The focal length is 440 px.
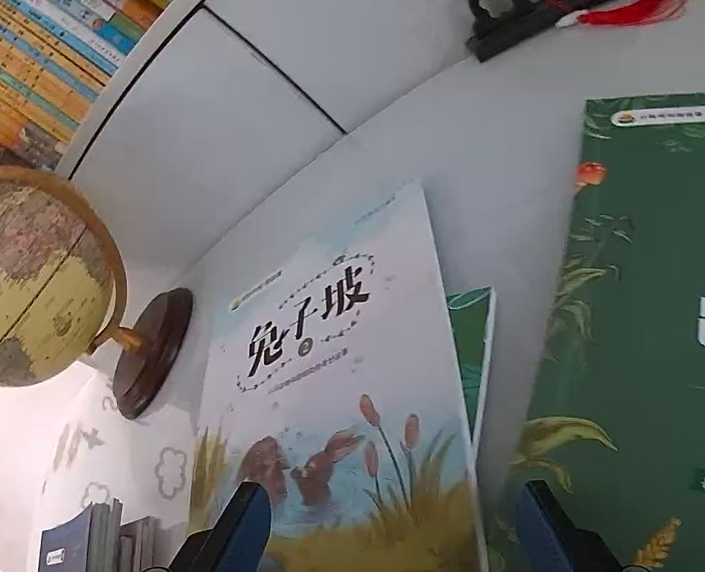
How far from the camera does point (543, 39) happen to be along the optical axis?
10.06 inches

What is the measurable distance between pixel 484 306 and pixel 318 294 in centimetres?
9.9

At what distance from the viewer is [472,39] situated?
293mm

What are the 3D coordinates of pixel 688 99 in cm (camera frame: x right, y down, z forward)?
(14.5, -9.5, 14.5)

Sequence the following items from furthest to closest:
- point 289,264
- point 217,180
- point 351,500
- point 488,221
point 217,180, point 289,264, point 488,221, point 351,500

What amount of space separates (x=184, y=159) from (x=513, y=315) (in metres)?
0.328

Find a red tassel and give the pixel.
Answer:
(643, 6)

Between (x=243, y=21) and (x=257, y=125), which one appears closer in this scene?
(x=243, y=21)

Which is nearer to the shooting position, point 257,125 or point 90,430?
point 257,125

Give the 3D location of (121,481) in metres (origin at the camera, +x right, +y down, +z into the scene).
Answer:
(-0.209, 0.161, 0.325)

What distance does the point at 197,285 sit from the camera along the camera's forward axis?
405mm

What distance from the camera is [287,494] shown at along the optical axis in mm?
170

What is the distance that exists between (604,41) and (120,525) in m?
0.441

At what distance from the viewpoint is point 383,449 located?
0.496 ft

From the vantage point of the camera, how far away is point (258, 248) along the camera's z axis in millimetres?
349

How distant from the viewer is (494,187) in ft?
0.667

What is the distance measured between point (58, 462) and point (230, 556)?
672mm

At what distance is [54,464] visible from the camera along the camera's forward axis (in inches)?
22.21
